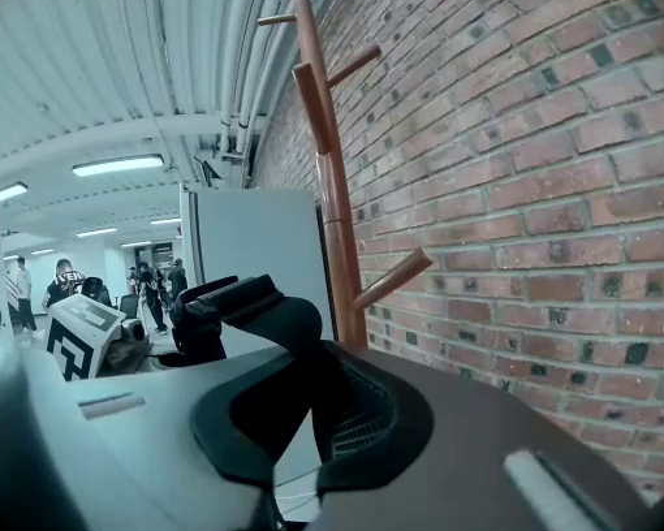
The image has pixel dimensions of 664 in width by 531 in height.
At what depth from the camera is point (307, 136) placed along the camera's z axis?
2.985 feet

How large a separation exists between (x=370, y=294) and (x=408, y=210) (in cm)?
39.6

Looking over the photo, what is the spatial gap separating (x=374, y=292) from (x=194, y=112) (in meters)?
2.574

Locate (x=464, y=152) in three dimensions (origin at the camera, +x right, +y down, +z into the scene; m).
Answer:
(0.280, -0.231, 0.331)

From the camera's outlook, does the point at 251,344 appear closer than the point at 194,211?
No

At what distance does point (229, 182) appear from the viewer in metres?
2.738

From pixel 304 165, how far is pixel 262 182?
1262 millimetres

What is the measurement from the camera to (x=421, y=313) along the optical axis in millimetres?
522

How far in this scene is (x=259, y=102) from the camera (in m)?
1.178

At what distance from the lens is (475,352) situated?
388mm

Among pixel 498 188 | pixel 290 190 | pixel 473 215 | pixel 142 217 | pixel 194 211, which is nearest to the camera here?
pixel 498 188

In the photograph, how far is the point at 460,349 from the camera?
42.6 cm

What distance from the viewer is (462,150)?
1.089 feet

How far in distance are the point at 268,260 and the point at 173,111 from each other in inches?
86.63

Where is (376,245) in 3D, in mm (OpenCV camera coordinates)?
(149, -66, 638)

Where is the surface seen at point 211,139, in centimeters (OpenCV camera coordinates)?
(-157.0, -163.3, 200.6)

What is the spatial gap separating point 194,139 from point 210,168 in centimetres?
71.7

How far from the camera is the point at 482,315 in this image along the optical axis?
0.369m

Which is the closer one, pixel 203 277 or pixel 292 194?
pixel 203 277

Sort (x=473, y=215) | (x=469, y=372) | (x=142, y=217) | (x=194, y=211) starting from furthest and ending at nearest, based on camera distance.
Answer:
(x=142, y=217) > (x=194, y=211) > (x=469, y=372) > (x=473, y=215)

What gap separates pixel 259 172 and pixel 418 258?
2.489 metres

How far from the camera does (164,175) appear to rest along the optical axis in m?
2.489

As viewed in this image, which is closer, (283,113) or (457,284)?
(457,284)
